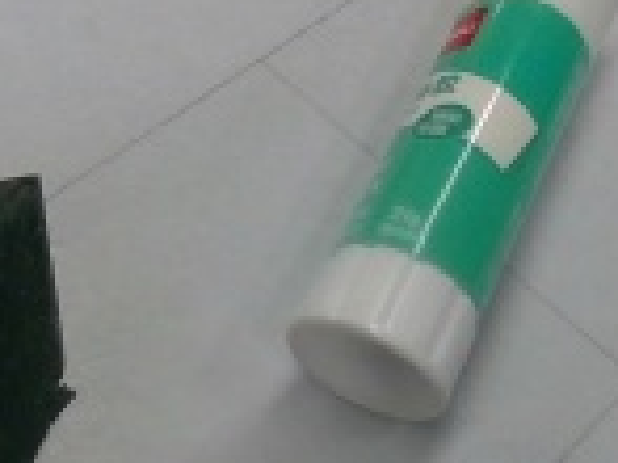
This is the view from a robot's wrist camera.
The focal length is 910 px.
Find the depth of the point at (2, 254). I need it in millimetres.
That's 92 millimetres.
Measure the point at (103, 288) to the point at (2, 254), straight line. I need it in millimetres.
Roughly 60 millimetres.
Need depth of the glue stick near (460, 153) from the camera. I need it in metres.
Around 0.139 metres.
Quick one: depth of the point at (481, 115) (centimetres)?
Around 14.3 centimetres.
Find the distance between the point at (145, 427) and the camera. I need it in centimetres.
Maybe 13.8 centimetres.
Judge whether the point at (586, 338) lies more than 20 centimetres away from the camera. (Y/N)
N
